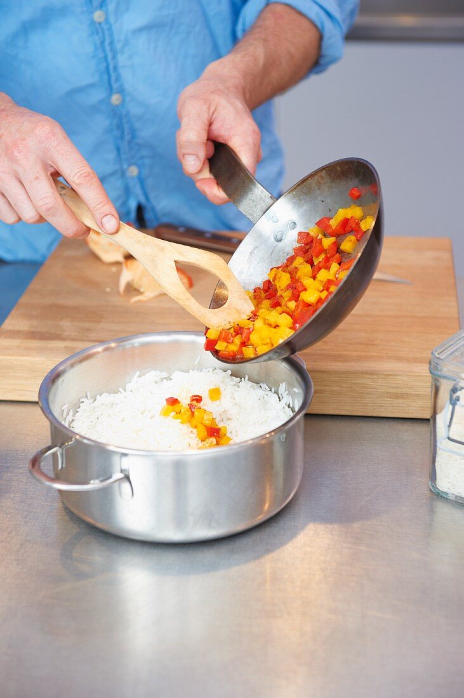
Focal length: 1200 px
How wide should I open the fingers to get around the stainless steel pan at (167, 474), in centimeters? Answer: I'd estimate 18.0 centimeters.
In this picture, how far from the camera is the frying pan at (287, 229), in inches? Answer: Its depth is about 39.2 inches.
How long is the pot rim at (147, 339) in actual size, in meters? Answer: Somewhere around 0.206 meters.
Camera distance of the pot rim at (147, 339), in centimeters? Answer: The pot rim at (147, 339) sits about 98.8 centimeters away.
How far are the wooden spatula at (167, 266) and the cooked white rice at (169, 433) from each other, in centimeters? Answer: It's about 13.9 centimeters.
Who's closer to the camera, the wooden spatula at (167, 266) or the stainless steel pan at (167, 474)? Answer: I'd say the stainless steel pan.
